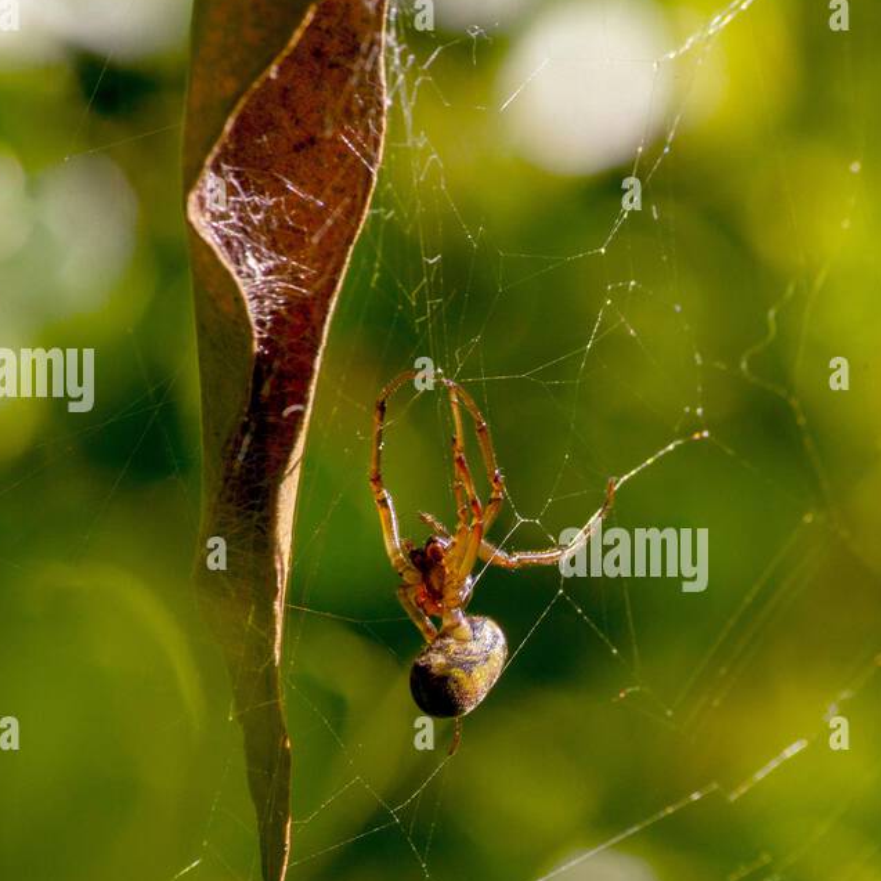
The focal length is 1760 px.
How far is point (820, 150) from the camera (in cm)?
9.3
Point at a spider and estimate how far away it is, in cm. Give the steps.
Location: (451, 567)
Endpoints: (447, 381), (458, 714)
Span in the image = sqrt((458 - 447)^2 + (714 - 381)^2) = 333 px
Actual span: about 1.8 cm
Depth = focal length * actual span / span in the image = 1760 * 1.8 / 333 = 9.5 cm
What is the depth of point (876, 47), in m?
0.093
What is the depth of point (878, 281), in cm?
9.4
